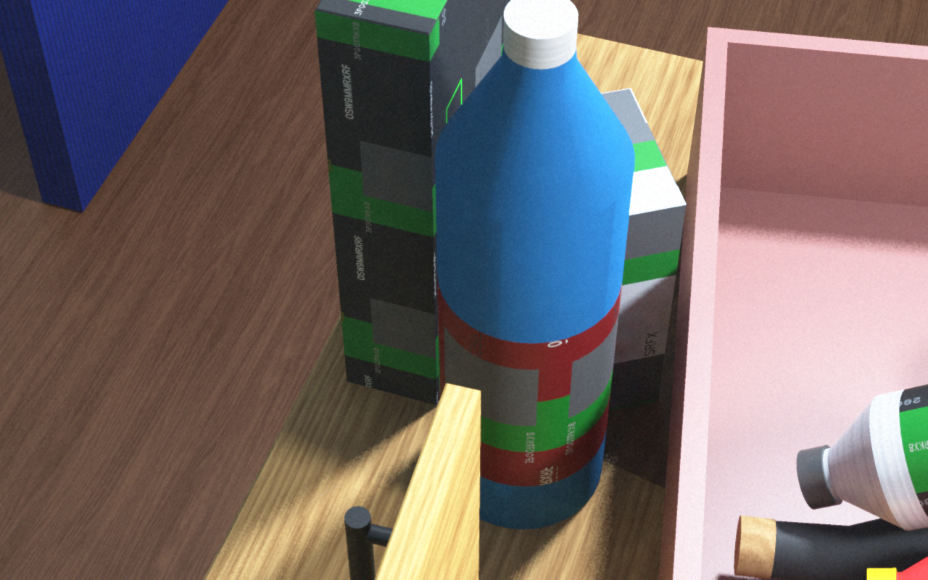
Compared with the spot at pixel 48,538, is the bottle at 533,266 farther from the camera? No
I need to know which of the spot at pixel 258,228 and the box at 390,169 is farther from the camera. The spot at pixel 258,228
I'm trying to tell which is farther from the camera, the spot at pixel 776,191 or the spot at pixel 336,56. The spot at pixel 776,191
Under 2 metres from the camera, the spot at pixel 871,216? Yes
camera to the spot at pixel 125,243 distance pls 2.002 metres
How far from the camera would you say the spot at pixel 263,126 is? 2.138 metres
